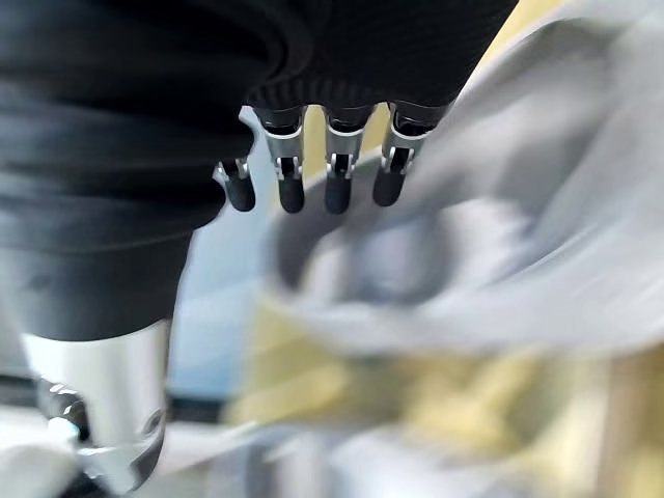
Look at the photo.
How far is pixel (x=366, y=70) from where the picture was taken? Use centimetres. No need to be exact. Number only. 7
distance camera pixel (x=517, y=261)
Use centimetres. No need to be exact. Number only. 14
Pick the farther one: pixel (x=631, y=82) or pixel (x=601, y=407). pixel (x=601, y=407)
I want to know how far pixel (x=631, y=82) is from pixel (x=601, y=407). Use centimetres. No need to be exact. Number only. 14
I need to know which of pixel (x=497, y=286) and pixel (x=529, y=383) is farther from the camera. pixel (x=529, y=383)
What is the depth value of pixel (x=450, y=167)? Use centimetres. No need to be exact. Number only. 17
